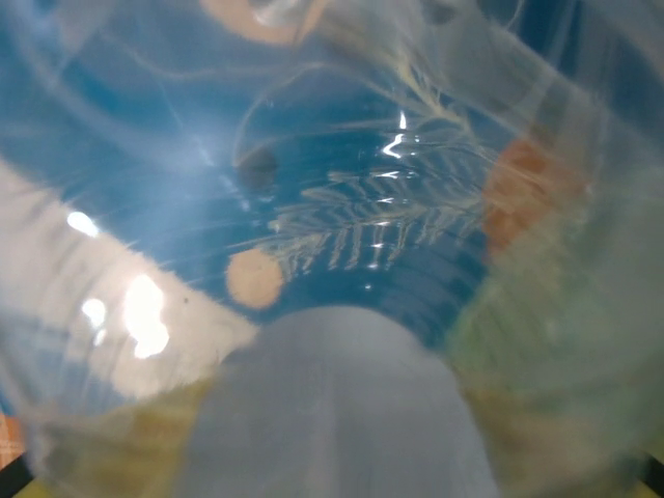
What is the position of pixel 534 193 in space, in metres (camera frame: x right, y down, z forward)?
(0.170, -0.046, 0.336)

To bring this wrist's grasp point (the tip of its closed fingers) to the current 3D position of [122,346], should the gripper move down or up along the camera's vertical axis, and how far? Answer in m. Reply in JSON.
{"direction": "down", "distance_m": 0.050}

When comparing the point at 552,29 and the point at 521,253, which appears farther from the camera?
the point at 521,253

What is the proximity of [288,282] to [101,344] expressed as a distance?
17.1 centimetres

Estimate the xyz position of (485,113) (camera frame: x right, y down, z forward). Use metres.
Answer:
(0.125, -0.109, 0.327)

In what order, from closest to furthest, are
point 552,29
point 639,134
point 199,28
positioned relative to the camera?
point 552,29 → point 639,134 → point 199,28

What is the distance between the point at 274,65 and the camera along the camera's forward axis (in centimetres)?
32.9

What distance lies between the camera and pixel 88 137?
0.34 metres

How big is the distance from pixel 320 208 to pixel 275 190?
40 millimetres

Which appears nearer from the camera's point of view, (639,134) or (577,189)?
(639,134)

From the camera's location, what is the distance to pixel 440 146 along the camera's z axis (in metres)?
0.33

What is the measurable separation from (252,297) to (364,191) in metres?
0.13

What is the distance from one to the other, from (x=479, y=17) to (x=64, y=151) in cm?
34.2

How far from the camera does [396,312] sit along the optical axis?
1.122ft

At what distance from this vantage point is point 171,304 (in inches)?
13.70

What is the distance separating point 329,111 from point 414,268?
0.15 metres

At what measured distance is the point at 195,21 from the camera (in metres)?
0.33

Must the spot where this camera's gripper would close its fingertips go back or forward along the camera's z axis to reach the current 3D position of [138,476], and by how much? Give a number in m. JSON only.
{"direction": "back", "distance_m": 0.034}

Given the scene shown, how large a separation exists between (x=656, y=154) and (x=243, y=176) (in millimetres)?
313

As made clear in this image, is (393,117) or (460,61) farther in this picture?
(393,117)

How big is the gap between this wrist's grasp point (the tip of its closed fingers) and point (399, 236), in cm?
25.8

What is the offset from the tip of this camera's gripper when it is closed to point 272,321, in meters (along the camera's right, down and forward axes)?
(-0.050, 0.028, 0.253)

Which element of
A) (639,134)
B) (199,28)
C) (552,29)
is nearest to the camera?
(552,29)

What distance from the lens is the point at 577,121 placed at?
0.30m

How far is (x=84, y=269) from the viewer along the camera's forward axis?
345 millimetres

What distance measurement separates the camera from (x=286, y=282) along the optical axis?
0.35m

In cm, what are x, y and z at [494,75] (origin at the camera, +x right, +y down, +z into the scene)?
(12.3, -13.0, 30.2)
